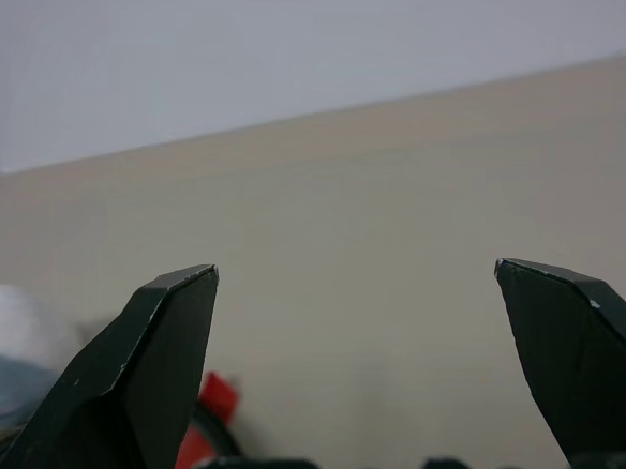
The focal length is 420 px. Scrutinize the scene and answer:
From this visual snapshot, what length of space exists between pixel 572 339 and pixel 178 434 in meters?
0.071

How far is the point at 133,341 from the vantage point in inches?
2.51

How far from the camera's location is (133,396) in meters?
0.060

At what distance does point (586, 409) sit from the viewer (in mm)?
71

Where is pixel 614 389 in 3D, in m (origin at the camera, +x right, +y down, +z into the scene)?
(0.046, 0.024, 0.064)

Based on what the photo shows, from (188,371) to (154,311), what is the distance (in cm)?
1.8

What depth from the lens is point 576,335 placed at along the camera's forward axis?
0.240 feet

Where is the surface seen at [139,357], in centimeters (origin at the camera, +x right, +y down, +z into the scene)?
(-2.6, 1.8, 6.2)

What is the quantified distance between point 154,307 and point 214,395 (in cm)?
15.2

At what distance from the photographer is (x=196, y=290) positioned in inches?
3.45

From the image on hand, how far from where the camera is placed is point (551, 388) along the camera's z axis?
80mm

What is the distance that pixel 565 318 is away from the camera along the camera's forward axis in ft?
0.249

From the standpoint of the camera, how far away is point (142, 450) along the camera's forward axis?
62 millimetres

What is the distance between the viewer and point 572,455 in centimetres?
7.5

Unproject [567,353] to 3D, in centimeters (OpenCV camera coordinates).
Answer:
(4.5, 2.1, 7.5)
